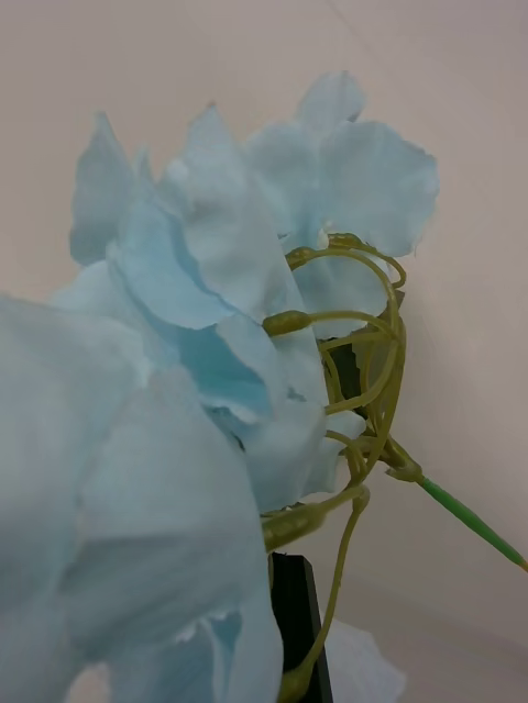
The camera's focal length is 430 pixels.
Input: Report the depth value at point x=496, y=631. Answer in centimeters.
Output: approximately 18.4cm
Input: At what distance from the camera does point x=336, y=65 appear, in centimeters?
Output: approximately 27.7cm
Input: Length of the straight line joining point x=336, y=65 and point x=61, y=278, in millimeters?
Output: approximately 219mm
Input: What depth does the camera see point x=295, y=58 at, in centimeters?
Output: approximately 27.6cm
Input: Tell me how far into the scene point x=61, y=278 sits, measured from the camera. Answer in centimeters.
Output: approximately 21.7cm
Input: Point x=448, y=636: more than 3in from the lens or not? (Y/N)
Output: Y
